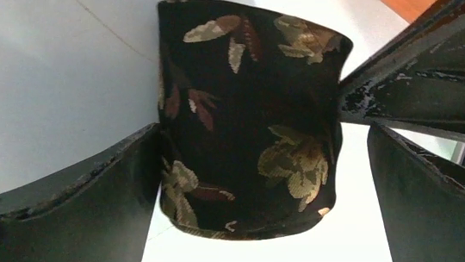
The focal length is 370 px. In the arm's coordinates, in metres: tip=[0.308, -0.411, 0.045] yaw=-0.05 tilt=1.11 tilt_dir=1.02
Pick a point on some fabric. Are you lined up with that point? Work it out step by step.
Fabric: at (252, 60)
Spot straight below the gripper: (263, 131)
Offset right in the image ≈ -0.020 m
Offset up in the image ≈ 0.026 m
Image right, in the arm's axes = (cos(yaw), sin(yaw)) = (cos(-0.05), sin(-0.05)) = (0.999, -0.050)
Image up, in the arm's axes = (-sin(yaw), cos(yaw)) = (0.050, 0.999)
Move = offset right * image right + offset up * image up = -0.020 * (0.999, -0.050) + 0.026 * (0.050, 0.999) = (-0.019, 0.027) m
Target = tip + move = (0.308, -0.411) + (-0.019, 0.027) = (0.289, -0.384) m
Length of the move = sqrt((-0.019)^2 + 0.027^2) = 0.033 m
Lined up (within 0.02 m)? 0.033 >= 0.02, so no
